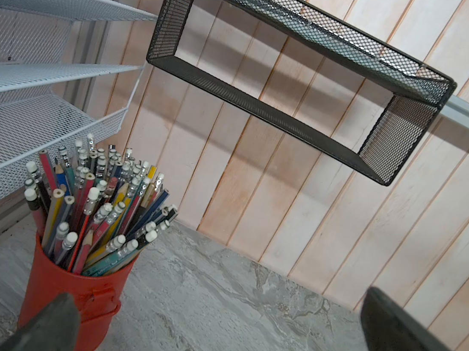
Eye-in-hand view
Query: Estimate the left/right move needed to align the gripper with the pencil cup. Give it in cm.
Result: left 10 cm
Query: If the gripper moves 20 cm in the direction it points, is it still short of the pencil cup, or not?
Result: no
